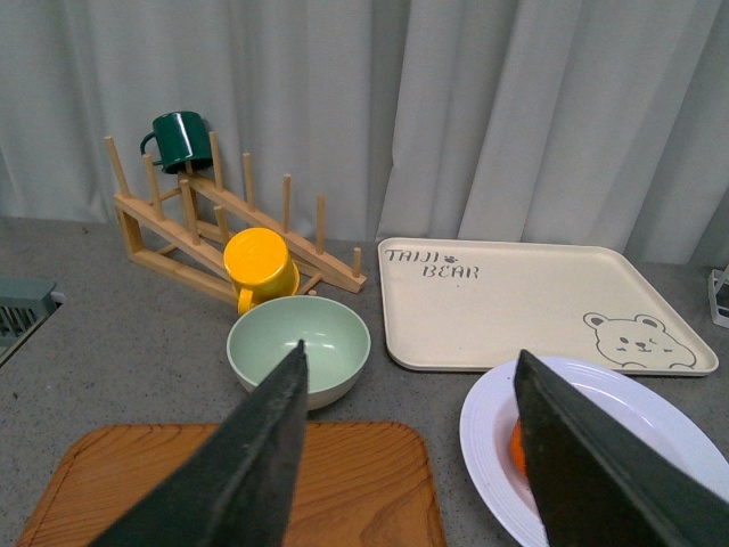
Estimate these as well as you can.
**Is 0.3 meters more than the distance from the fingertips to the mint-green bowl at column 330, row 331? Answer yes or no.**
No.

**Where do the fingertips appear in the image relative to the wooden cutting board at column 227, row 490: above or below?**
Above.

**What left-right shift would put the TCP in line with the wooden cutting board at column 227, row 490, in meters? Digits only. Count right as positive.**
-0.029

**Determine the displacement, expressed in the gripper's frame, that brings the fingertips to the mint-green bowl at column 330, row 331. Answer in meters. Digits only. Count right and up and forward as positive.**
-0.045, -0.226, 0.320

